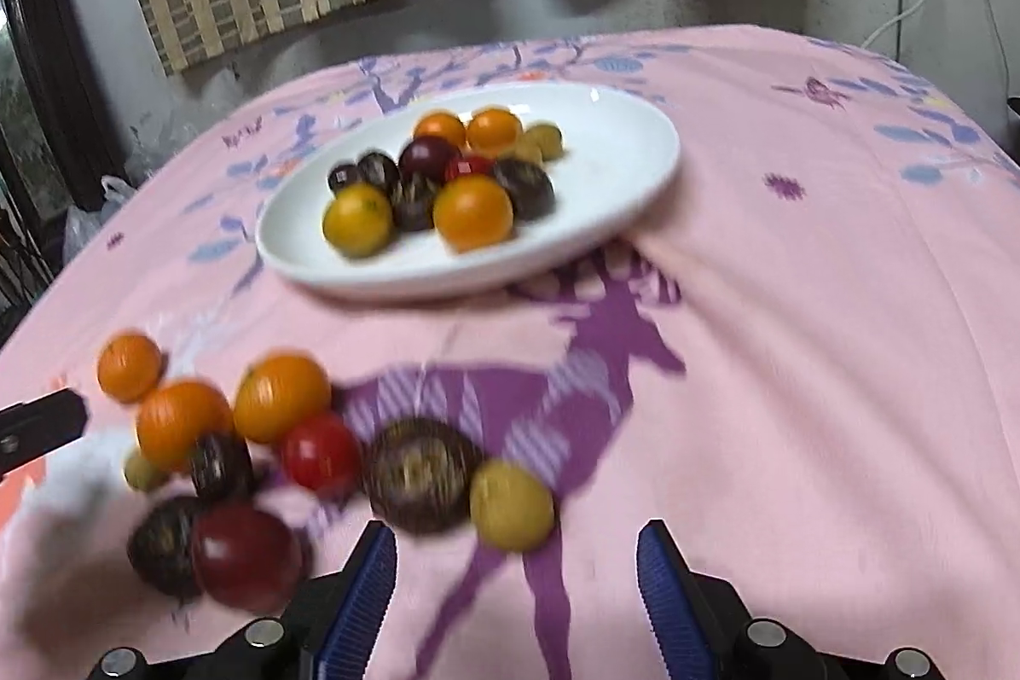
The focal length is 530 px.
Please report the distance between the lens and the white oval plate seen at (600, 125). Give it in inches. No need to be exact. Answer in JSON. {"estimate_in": 12}
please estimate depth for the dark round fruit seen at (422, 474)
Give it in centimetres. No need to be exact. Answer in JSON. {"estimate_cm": 16}
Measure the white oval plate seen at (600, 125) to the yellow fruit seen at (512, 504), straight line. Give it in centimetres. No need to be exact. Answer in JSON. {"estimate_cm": 28}
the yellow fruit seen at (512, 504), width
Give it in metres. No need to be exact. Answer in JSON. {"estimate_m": 0.03}
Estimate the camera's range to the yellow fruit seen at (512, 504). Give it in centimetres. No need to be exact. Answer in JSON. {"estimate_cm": 15}
